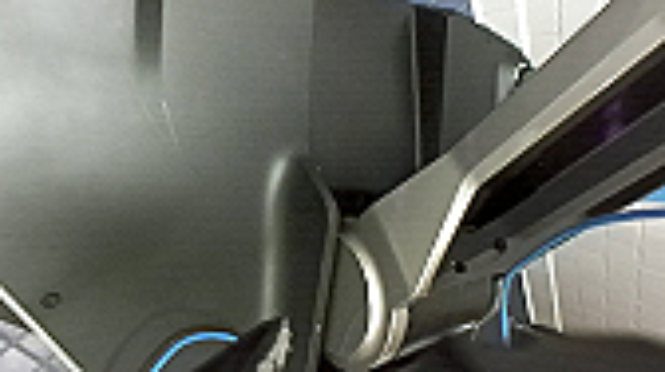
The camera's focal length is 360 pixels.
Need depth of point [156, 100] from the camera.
23.7 cm.
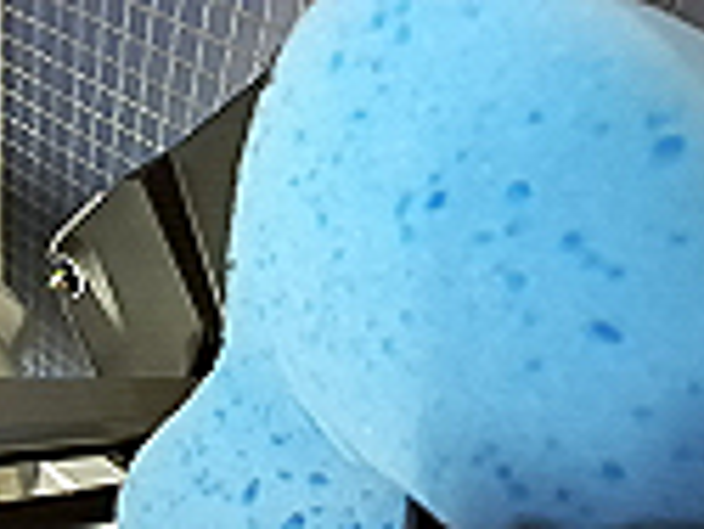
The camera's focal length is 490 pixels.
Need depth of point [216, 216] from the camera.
54.6 cm.
